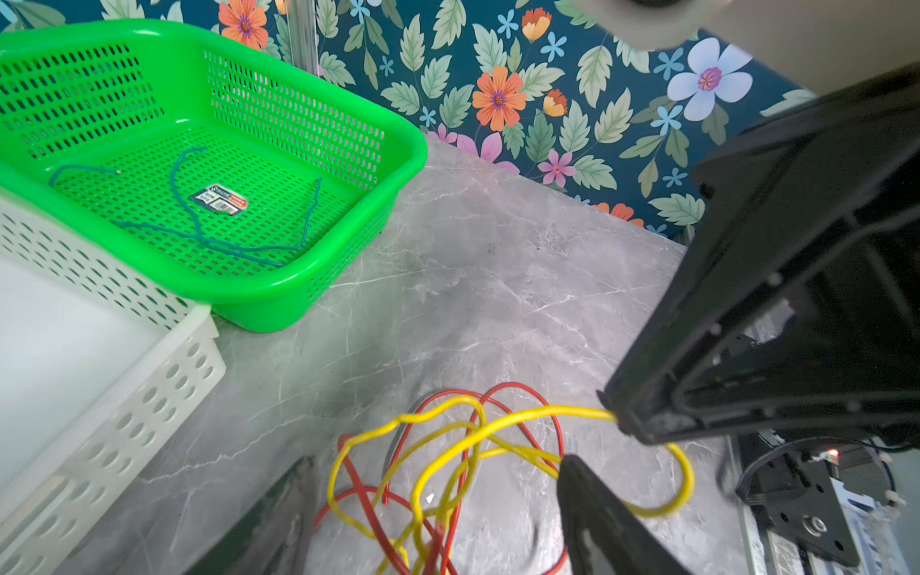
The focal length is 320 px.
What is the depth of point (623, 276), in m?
0.43
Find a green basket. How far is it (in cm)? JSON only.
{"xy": [120, 94], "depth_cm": 35.8}
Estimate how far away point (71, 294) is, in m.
0.26
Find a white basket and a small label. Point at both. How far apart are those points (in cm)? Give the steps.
White basket: at (129, 340), depth ≈ 24.5 cm
Small label: at (215, 198), depth ≈ 35.3 cm
Offset across the image ≈ 13.0 cm
Depth offset = 35.3 - 24.5 = 10.8 cm
Total distance = √(offset across the image² + depth offset²) = √(13.0² + 10.8²) = 16.9 cm
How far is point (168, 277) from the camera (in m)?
0.18
